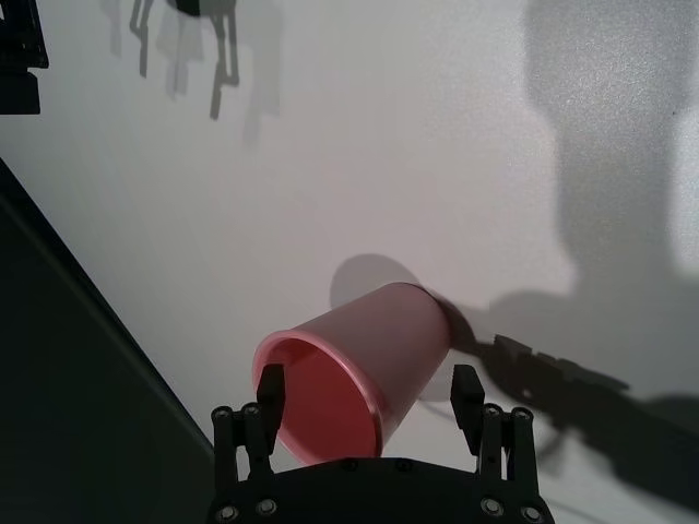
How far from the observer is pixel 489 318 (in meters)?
0.203

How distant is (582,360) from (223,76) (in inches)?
9.87

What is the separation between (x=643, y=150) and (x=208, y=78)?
0.242 m

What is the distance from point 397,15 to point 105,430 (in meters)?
0.922

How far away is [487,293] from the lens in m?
0.200

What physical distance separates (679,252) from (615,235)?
21 mm

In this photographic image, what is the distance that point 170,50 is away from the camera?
28.6 cm

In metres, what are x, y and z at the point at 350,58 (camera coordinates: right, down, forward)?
(0.002, -0.099, 0.207)

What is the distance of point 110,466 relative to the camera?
78.5 cm

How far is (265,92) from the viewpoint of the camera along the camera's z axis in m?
0.246

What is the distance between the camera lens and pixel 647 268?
158mm

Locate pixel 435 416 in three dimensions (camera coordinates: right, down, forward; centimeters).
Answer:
(5.0, 8.7, 24.0)

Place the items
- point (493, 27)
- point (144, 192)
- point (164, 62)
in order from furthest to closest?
point (144, 192)
point (164, 62)
point (493, 27)

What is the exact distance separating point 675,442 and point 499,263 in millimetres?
98

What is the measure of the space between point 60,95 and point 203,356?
0.281m

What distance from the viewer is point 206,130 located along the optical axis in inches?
11.30

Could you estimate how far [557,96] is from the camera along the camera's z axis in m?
0.160

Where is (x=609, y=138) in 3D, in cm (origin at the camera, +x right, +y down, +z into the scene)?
(9.6, -4.5, 15.4)

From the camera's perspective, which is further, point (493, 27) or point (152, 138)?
point (152, 138)

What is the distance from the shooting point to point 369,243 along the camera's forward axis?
233 millimetres

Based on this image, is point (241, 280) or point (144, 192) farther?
point (144, 192)

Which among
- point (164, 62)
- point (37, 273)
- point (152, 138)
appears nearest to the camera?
point (164, 62)

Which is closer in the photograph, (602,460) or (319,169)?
(602,460)
